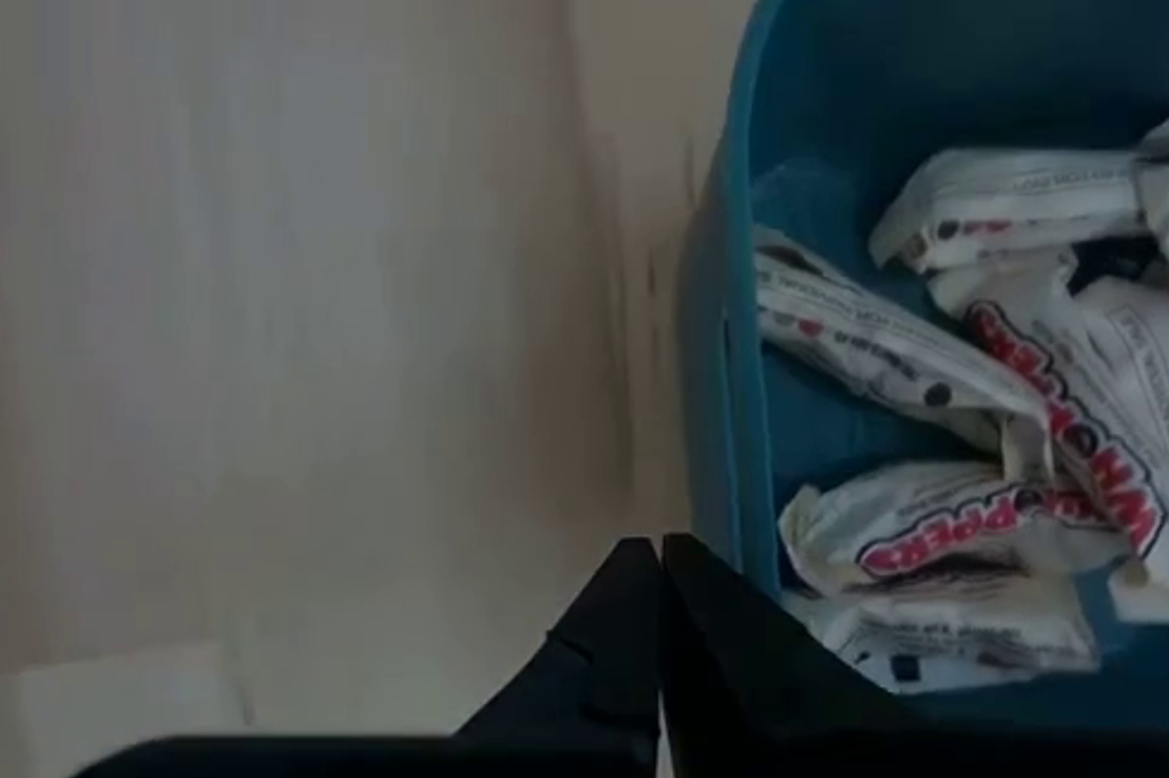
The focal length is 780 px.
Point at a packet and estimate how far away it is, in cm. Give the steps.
Location: (993, 201)
Opposite edges: (992, 150), (1010, 248)
Span in the image = sqrt((1010 - 992)**2 + (248 - 150)**2) = 100 px
Physical span ~ 2.0 cm
Distance from the camera = focal length * physical span / span in the image = 780 * 2.0 / 100 = 15.6 cm
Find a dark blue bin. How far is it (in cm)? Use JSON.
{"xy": [881, 82], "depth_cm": 14.0}
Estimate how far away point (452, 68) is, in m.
0.16
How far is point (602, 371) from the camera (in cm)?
16.6
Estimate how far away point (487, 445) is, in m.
0.17
